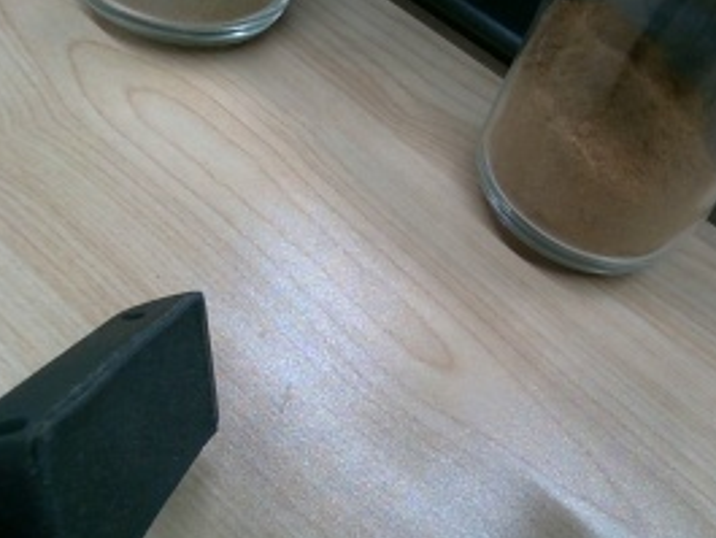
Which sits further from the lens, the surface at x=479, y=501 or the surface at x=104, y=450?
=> surface at x=479, y=501
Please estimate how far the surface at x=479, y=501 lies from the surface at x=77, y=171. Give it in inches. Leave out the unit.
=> 4.3
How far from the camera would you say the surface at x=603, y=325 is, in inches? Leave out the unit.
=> 5.4
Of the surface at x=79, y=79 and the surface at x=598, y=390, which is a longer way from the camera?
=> surface at x=79, y=79
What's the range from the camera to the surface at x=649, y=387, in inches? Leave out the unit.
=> 5.1
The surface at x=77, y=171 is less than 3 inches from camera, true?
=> No.
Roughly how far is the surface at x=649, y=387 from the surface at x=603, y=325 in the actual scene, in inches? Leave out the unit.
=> 0.7
